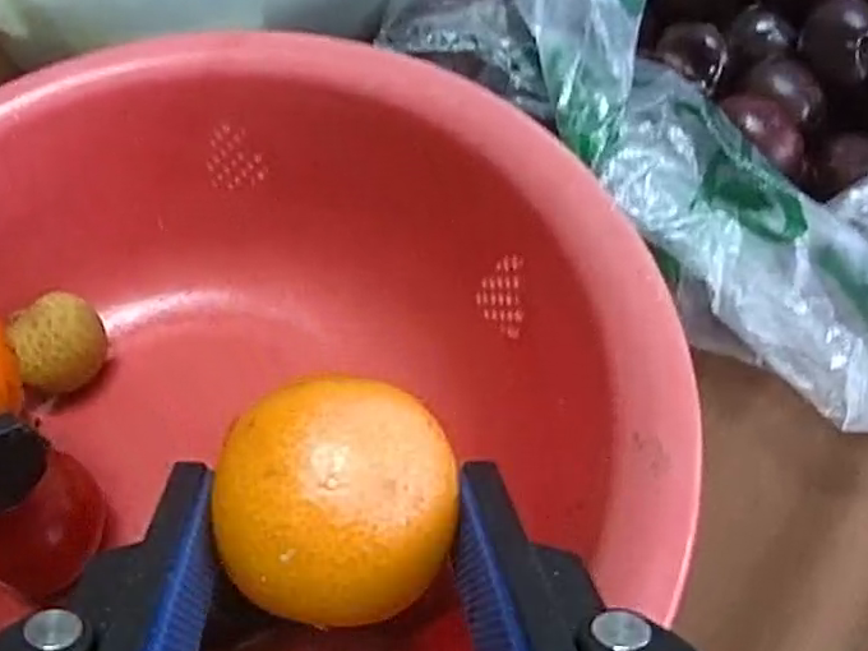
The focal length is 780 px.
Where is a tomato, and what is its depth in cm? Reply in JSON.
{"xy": [42, 544], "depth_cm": 14.3}
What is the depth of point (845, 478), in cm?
16.0
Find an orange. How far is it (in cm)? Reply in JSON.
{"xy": [332, 503], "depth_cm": 10.0}
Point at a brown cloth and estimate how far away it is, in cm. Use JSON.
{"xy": [836, 544], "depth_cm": 15.1}
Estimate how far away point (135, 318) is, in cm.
20.4
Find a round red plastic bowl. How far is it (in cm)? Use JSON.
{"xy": [268, 209], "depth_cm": 20.1}
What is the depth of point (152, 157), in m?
0.20
